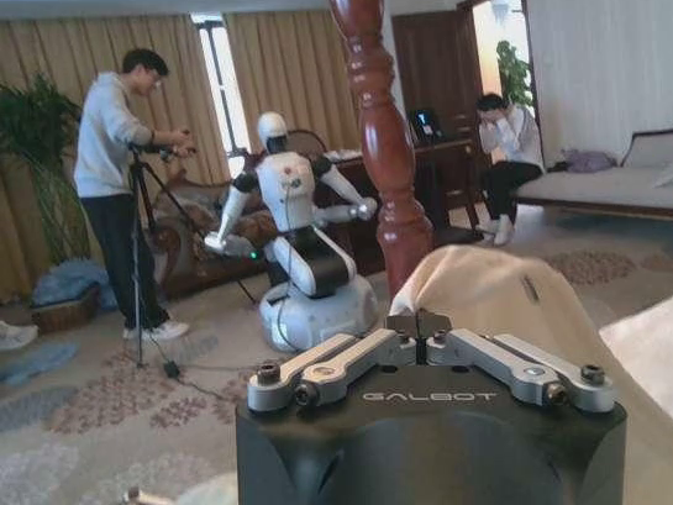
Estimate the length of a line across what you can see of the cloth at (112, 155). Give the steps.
Physical size ≈ 60.1 cm
Opposite edges: (108, 195), (122, 83)
Size in pixels = sqrt((122 - 108)^2 + (195 - 83)^2) = 113 px
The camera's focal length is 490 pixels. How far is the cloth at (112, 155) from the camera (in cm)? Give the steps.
Depth = focal length * physical size / size in pixels = 490 * 60.1 / 113 = 260.6 cm
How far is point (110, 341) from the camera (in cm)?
277.6
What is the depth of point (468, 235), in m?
3.669
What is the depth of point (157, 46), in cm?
433.4
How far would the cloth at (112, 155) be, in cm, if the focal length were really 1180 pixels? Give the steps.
Depth = focal length * physical size / size in pixels = 1180 * 60.1 / 113 = 627.6 cm
